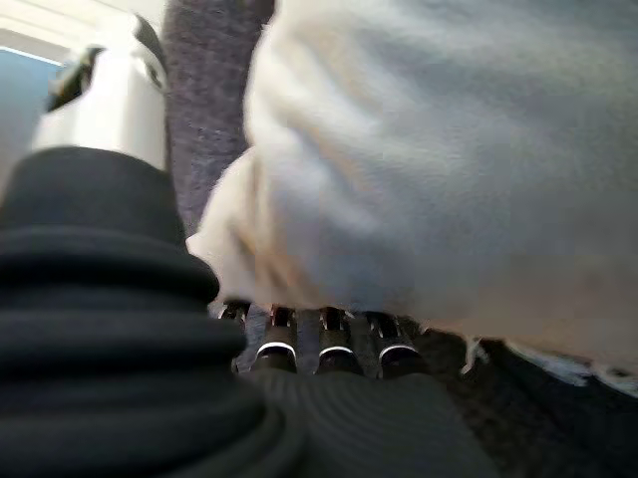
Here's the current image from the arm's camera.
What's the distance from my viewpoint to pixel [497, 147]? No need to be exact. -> 68 millimeters
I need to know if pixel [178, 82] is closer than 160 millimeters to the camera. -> no
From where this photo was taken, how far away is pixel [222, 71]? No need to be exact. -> 338 millimeters
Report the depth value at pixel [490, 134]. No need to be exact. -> 68 millimeters
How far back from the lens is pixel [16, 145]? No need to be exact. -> 441 millimeters
